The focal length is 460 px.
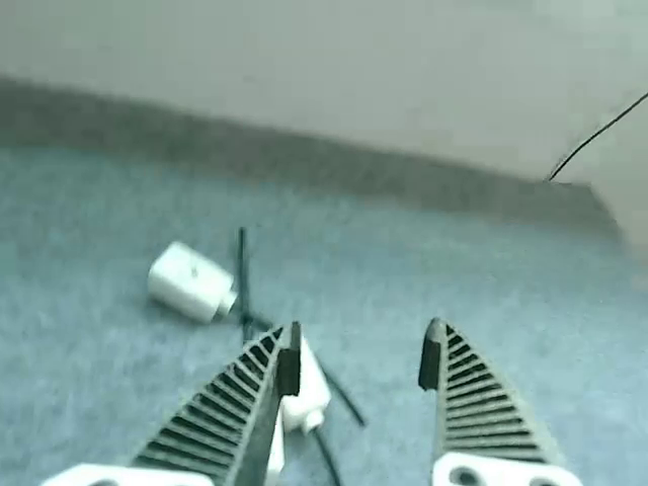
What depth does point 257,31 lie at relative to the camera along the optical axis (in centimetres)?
46.9

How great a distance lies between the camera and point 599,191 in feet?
2.20

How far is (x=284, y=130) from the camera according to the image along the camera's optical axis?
1.762 ft

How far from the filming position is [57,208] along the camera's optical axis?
37.8 cm

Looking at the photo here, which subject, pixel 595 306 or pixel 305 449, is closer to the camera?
pixel 305 449

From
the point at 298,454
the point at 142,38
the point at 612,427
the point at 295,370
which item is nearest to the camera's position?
the point at 295,370

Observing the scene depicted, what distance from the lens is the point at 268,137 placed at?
519 millimetres

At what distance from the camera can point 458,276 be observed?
46.4 centimetres

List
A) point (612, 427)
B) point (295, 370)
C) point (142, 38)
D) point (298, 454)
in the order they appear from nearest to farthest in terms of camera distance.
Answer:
1. point (295, 370)
2. point (298, 454)
3. point (612, 427)
4. point (142, 38)

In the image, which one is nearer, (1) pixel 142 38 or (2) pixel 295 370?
(2) pixel 295 370

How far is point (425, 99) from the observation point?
54.2cm

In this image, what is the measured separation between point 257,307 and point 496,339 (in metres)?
0.22

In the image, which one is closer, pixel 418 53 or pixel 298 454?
pixel 298 454

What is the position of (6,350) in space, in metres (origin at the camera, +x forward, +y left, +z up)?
(0.293, 0.213, -0.069)

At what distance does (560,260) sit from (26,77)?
62.2 centimetres

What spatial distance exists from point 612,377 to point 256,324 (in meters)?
0.34

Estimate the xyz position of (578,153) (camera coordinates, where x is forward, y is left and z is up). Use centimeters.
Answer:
(62.0, -32.6, 12.2)

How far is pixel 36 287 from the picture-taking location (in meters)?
0.33

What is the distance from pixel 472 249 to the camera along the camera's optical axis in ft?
1.63

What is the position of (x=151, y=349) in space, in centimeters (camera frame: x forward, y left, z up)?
(32.2, 13.1, -7.5)

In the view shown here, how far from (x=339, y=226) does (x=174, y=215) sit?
0.16 m

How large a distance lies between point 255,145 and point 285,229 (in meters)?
0.12

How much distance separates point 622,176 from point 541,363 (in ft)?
1.25
